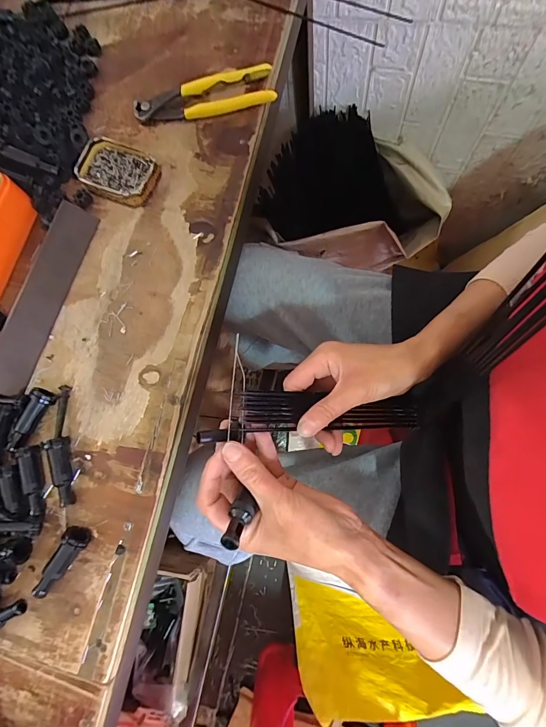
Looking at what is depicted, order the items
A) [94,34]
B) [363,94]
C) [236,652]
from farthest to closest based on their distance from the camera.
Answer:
[236,652], [363,94], [94,34]

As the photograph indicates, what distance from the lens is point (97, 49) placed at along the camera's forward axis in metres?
0.473

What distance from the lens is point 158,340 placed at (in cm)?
38.3

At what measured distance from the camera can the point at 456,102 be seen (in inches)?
25.15

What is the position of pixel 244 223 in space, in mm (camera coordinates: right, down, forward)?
(-54, -267, 699)

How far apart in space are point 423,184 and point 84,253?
0.639m

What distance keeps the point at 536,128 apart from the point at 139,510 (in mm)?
889

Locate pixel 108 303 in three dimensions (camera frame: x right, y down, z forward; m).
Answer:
(-0.180, -0.064, 0.399)

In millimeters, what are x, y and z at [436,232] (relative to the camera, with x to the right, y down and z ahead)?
(328, -259, 715)

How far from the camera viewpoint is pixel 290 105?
0.724m

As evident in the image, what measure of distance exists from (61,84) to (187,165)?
19.1cm

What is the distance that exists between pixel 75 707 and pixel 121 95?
25.50 inches

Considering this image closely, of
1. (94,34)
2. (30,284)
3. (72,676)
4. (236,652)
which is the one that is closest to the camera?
(72,676)

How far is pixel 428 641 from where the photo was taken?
0.258m

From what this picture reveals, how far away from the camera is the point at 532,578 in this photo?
206 millimetres

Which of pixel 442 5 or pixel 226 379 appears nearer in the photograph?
pixel 442 5

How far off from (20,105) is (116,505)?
477 millimetres

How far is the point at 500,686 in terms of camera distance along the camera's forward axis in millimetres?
255

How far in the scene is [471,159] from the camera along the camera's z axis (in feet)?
2.420

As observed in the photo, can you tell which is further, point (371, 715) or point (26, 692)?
point (371, 715)

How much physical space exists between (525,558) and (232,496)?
8.12 inches

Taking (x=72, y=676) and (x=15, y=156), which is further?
(x=15, y=156)

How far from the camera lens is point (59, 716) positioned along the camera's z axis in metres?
0.301
